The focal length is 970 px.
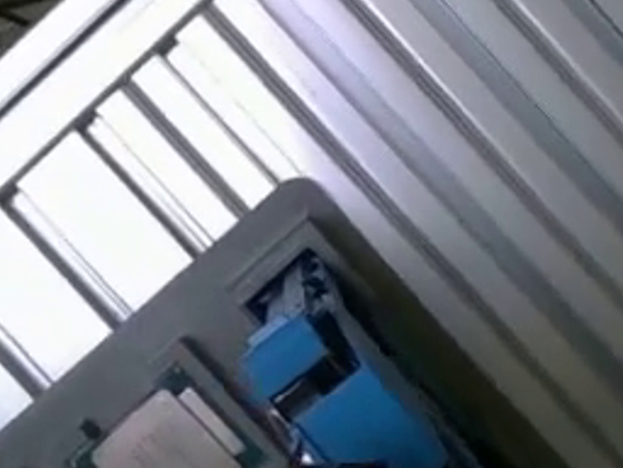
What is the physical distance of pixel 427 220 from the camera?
0.353 meters

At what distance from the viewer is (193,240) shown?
353 millimetres

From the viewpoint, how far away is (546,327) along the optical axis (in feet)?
1.162

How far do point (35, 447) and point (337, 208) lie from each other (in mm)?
137

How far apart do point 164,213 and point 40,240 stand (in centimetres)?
4.7

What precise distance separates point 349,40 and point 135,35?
0.078 metres

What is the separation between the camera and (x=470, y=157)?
13.89 inches

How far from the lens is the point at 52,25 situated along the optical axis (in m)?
0.344

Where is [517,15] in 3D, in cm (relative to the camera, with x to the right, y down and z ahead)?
(7.5, -7.9, 35.3)

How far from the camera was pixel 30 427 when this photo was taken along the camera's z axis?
0.337 m

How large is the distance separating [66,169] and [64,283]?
42 mm

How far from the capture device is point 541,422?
0.356m

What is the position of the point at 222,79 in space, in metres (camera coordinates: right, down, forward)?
(-0.033, -0.056, 0.350)

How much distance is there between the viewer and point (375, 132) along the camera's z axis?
0.352 m

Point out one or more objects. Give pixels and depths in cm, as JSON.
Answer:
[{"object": "blue bracket", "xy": [327, 376], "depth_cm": 21.1}]
